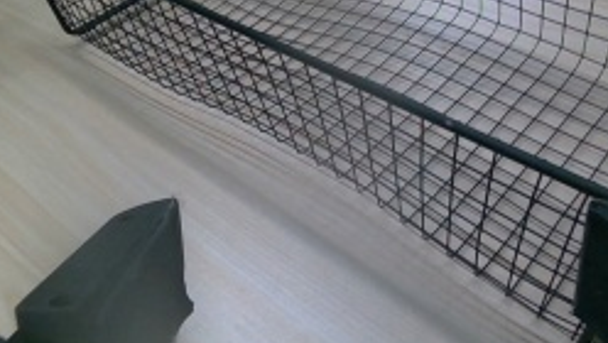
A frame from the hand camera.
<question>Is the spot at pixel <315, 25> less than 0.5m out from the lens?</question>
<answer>Yes</answer>
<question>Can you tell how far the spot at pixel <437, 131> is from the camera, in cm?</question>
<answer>26.0</answer>
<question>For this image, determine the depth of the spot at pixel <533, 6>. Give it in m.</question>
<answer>0.313</answer>
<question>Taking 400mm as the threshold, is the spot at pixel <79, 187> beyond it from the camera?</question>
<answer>No</answer>
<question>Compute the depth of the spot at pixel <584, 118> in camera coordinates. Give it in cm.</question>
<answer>24.9</answer>
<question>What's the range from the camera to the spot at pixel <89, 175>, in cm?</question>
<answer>28.1</answer>
